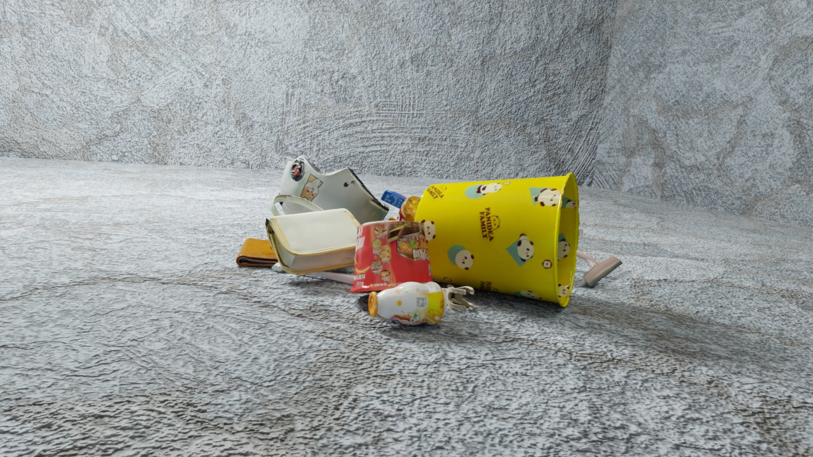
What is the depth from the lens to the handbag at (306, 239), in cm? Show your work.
Edges: (265, 224), (360, 224)
True size across the line of sight ≈ 17.5 cm
Size in the image = 360 - 265 = 95 px
Focal length ≈ 580 px
Distance from the camera = focal length · true size / size in the image = 580 · 17.5 / 95 = 106.8 cm
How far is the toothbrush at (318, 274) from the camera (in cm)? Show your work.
Edges: (272, 266), (353, 280)
True size across the line of sight ≈ 14.8 cm
Size in the image = √((353 - 272)² + (280 - 266)²) = 82 px
Distance from the camera = focal length · true size / size in the image = 580 · 14.8 / 82 = 104.7 cm
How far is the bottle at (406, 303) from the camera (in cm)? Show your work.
Edges: (367, 303), (445, 303)
True size across the line of sight ≈ 11.2 cm
Size in the image = 445 - 367 = 78 px
Distance from the camera = focal length · true size / size in the image = 580 · 11.2 / 78 = 83.3 cm
